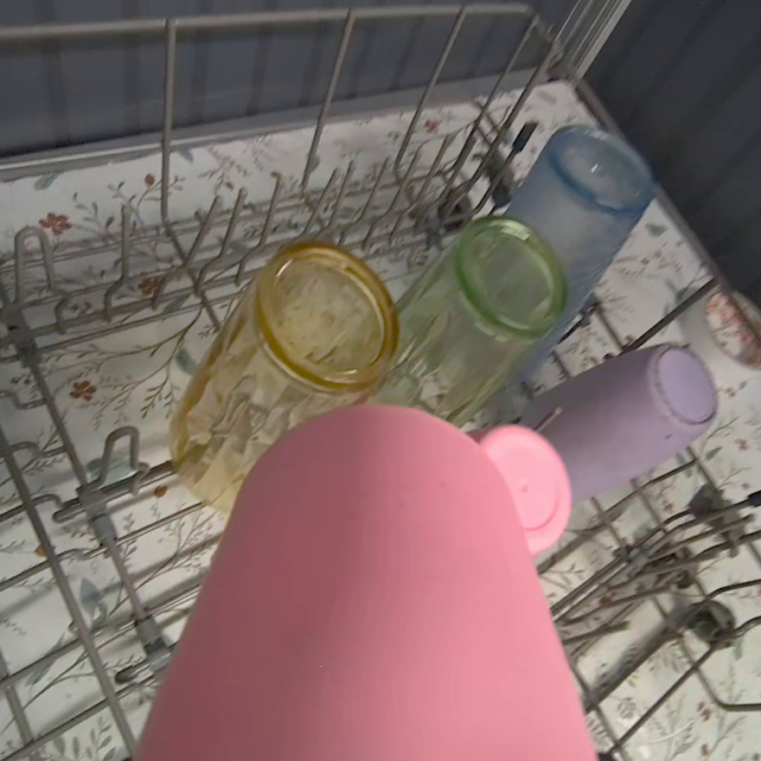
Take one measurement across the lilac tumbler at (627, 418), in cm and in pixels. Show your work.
Actual size ≈ 6.6 cm
Endpoints: (598, 366), (654, 467)
Size in the image = √((654 - 598)² + (467 - 366)²) = 115 px
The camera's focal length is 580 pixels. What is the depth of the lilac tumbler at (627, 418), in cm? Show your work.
Depth = focal length · actual size / size in the image = 580 · 6.6 / 115 = 33.3 cm
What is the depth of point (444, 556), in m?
0.091
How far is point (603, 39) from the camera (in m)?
0.691
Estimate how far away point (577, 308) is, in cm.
37.8
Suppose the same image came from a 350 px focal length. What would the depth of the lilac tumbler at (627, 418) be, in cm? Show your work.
Depth = focal length · actual size / size in the image = 350 · 6.6 / 115 = 20.1 cm
